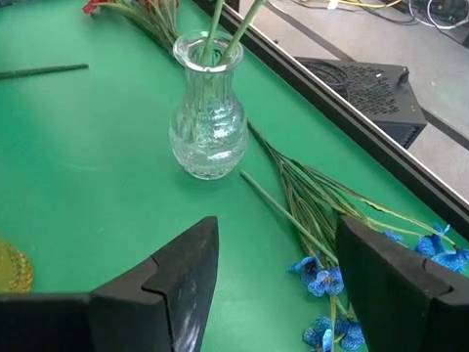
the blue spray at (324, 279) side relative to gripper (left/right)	right
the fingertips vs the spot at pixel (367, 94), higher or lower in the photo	lower
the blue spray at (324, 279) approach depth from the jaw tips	4.4 in
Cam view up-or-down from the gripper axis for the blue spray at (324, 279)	down
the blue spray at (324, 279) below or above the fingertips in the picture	below
